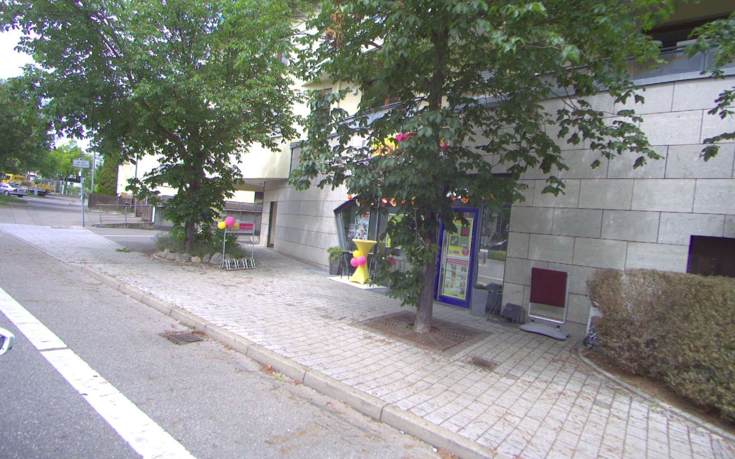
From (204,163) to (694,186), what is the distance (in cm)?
1114

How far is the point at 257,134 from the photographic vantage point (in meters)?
9.12

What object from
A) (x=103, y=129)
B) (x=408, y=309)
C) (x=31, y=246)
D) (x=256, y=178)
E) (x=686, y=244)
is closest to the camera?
(x=686, y=244)

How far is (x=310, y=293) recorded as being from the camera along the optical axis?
8356mm

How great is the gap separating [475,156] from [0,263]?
31.3 ft

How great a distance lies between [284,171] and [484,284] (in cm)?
975

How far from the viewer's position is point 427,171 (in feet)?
13.8

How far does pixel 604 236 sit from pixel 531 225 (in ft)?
4.10

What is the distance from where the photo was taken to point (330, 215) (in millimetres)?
12079

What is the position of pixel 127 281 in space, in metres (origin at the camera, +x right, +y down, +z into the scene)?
(-4.75, 0.78, 7.42)

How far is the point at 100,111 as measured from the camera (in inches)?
393

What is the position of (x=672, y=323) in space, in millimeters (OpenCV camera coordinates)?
(3610, 964, 4505)

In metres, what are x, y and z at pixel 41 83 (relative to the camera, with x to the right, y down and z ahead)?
(-7.99, -3.68, 9.21)

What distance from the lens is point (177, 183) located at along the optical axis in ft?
36.4

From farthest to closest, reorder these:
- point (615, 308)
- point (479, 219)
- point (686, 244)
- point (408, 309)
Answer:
point (479, 219) > point (408, 309) > point (686, 244) > point (615, 308)

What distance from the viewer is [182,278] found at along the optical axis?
858 cm

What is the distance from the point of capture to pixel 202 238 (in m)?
13.0

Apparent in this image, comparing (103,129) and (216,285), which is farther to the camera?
(103,129)

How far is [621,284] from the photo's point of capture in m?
5.09

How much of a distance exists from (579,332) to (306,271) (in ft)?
23.9

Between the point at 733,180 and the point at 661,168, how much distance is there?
89 cm

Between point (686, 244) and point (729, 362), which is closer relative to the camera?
point (729, 362)

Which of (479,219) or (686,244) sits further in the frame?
(479,219)
